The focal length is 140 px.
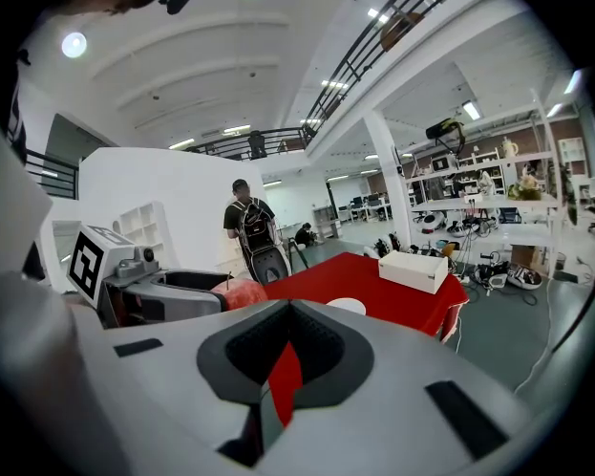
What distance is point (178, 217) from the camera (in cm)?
188.2

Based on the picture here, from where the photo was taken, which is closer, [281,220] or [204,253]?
[204,253]

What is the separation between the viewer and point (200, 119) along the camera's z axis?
4058 mm

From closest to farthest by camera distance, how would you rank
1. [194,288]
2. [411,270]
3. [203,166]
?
1. [194,288]
2. [411,270]
3. [203,166]

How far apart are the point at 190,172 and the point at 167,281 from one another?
256.3cm

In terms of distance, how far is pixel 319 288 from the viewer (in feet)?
2.217

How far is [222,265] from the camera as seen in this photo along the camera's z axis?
1.756m

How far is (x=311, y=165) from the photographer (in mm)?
4130

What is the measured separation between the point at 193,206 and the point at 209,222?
368 mm

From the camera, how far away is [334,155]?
167.63 inches

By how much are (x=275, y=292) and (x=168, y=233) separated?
2.241 m

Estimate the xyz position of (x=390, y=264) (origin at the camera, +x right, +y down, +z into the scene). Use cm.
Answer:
(37.1, 10.8, 52.3)

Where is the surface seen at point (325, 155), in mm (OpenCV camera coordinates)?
(751, -2203, 3497)

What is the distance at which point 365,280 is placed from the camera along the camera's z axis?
0.613 m

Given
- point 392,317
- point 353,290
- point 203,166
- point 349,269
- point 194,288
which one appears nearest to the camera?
point 194,288

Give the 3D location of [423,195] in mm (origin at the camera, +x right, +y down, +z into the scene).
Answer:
(2177, -707, 1979)

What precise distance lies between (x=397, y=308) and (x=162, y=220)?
279.5cm

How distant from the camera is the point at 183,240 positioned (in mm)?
1939

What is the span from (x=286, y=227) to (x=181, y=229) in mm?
3378

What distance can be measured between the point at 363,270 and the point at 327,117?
12.302 feet

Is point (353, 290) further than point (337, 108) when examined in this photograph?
No

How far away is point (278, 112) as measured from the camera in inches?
185.76

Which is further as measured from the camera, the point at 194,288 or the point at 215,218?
the point at 215,218
